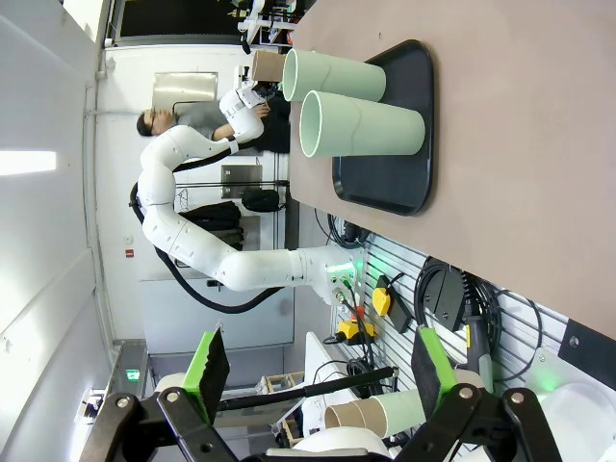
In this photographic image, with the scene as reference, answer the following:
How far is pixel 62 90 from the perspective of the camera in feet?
8.57

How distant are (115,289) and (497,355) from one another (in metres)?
4.64

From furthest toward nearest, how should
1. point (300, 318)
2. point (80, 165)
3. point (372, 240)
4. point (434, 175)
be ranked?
point (300, 318), point (80, 165), point (372, 240), point (434, 175)

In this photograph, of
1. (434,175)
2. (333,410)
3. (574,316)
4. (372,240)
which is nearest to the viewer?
(574,316)

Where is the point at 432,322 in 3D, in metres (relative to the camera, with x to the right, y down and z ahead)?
(0.256, 0.172, 0.682)

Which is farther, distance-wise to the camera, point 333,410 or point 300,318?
point 300,318

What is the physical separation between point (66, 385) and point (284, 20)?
395.0 centimetres

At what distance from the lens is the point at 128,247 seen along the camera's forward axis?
13.315 feet

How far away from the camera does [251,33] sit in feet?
9.95

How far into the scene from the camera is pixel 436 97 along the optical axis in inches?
16.64

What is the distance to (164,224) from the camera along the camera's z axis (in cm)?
90.4

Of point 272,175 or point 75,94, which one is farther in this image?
point 272,175

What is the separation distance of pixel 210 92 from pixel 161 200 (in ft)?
11.77

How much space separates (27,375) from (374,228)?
2.57m

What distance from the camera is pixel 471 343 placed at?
51.3 centimetres

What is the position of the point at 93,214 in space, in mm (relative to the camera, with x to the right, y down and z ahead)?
(-2641, -315, 3725)

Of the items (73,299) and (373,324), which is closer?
(373,324)

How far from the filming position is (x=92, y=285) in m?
3.64

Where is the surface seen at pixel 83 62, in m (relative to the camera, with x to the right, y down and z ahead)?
(-2.538, -1.998, 2.981)

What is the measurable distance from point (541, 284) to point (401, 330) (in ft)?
1.70

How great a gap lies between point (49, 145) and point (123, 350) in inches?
119.76

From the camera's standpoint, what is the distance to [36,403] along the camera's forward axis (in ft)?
6.04

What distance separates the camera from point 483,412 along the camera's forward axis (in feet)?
0.30
